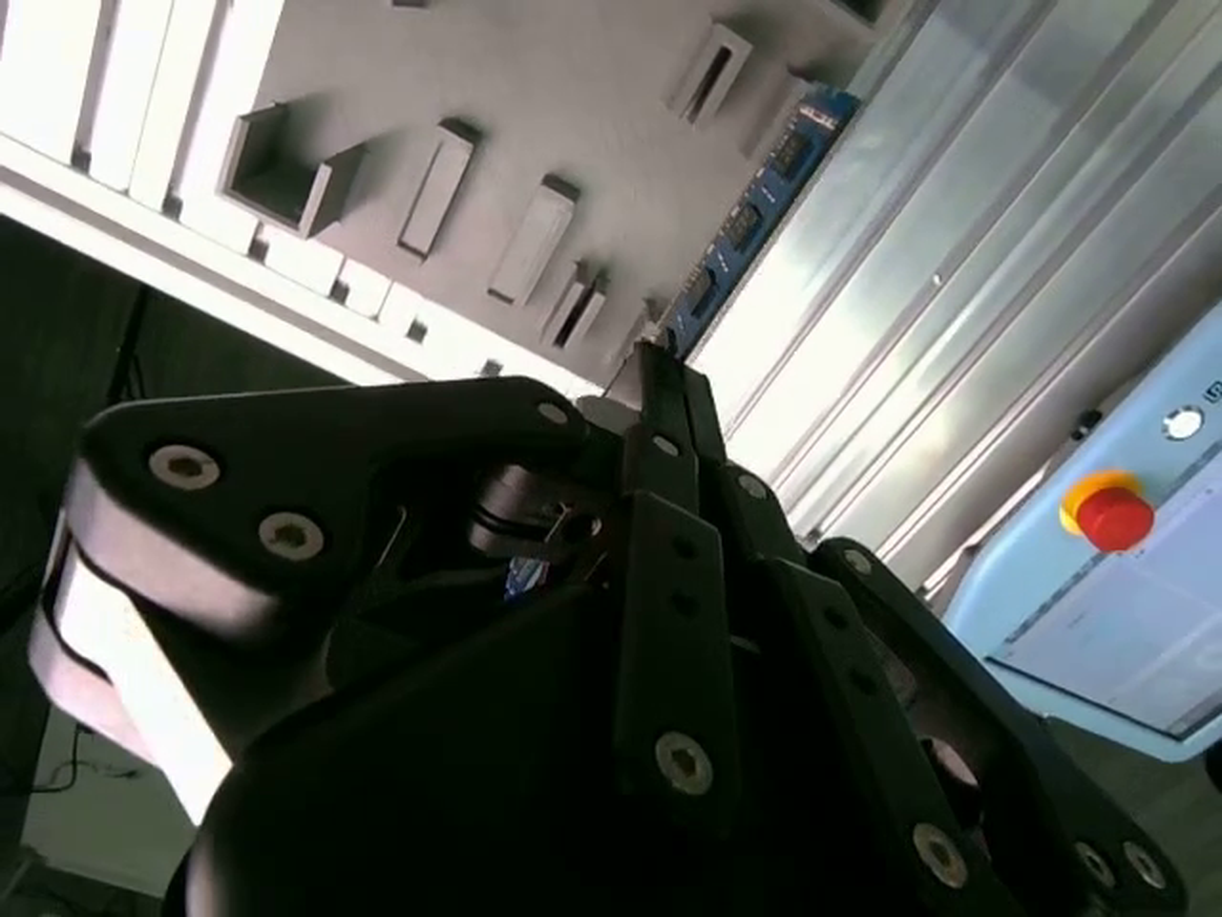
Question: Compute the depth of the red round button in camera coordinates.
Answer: 33.6 cm.

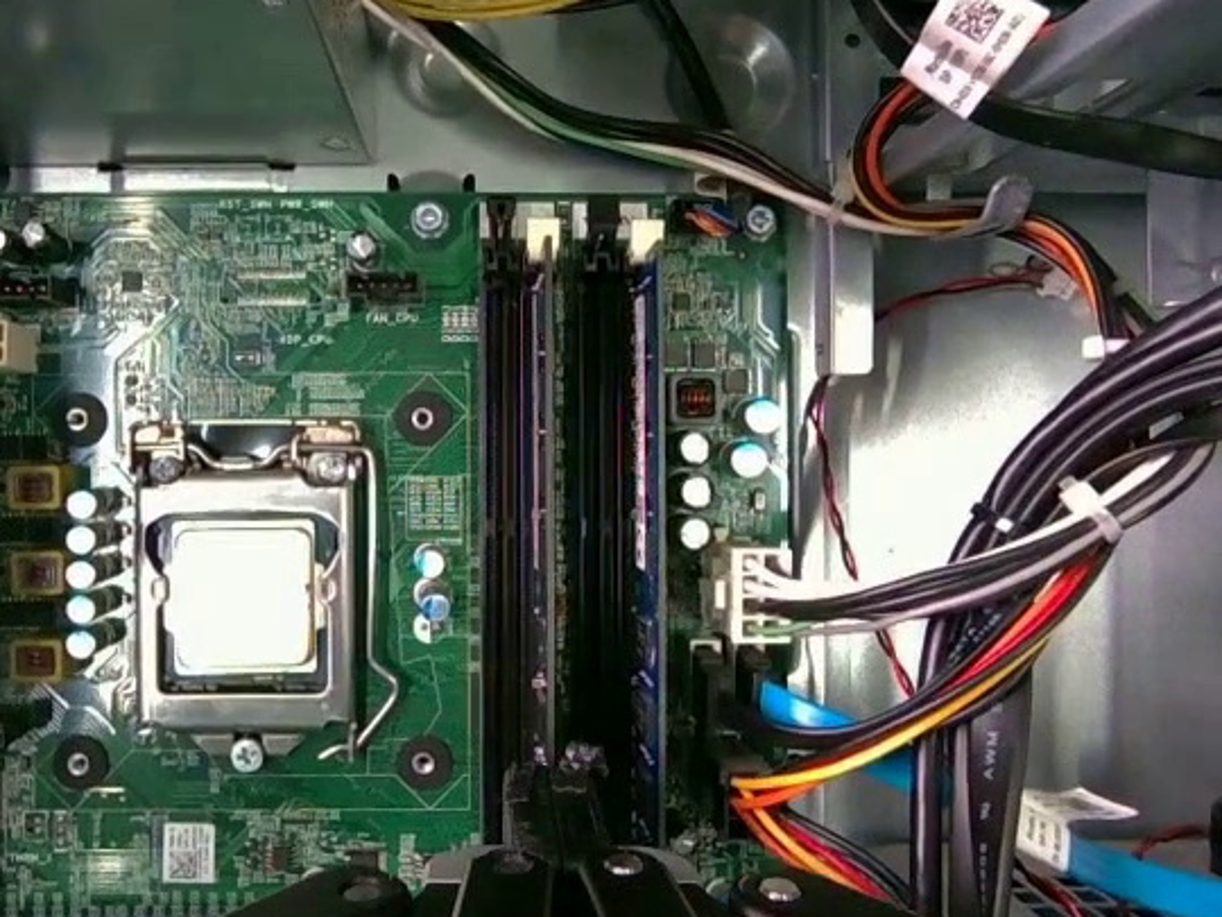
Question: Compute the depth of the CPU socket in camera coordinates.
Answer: 19.0 cm.

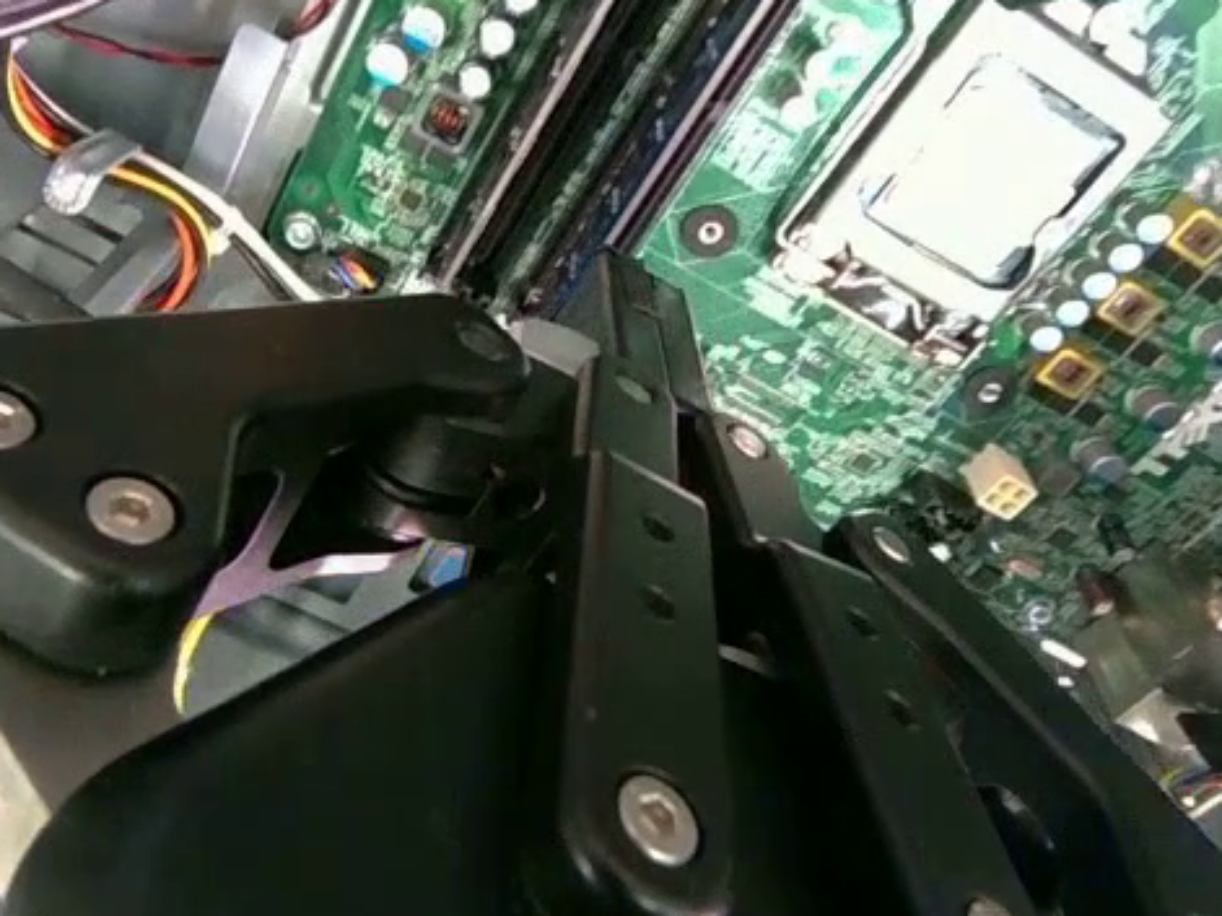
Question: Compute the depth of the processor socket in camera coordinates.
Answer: 19.4 cm.

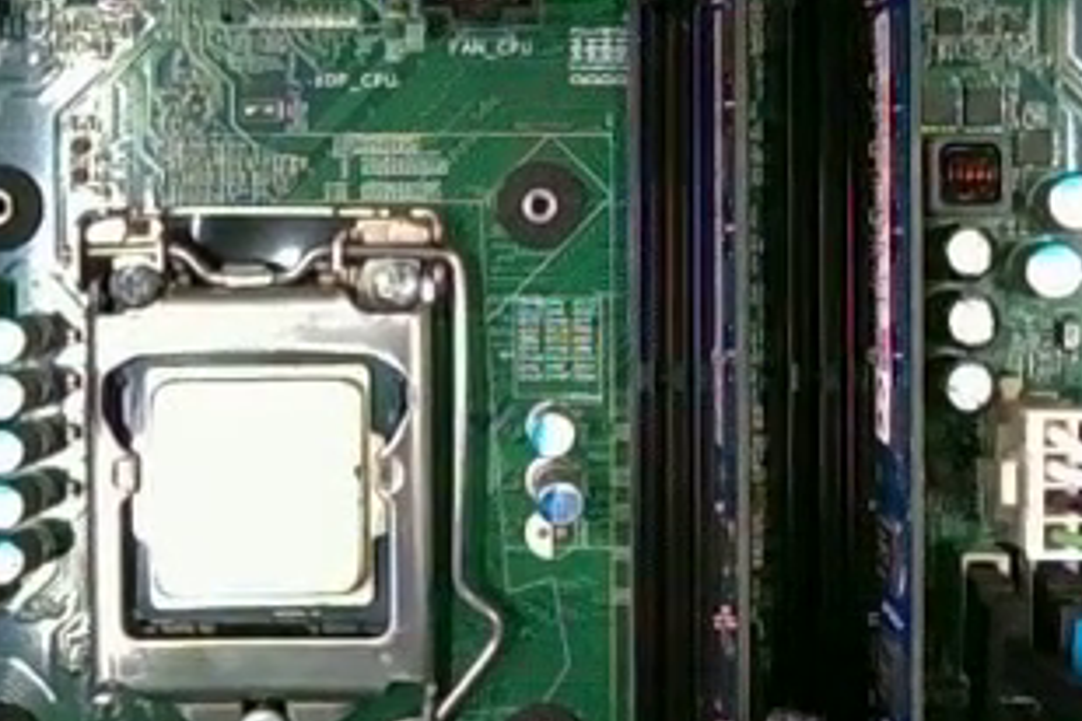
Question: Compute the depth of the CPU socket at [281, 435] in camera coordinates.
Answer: 18.7 cm.

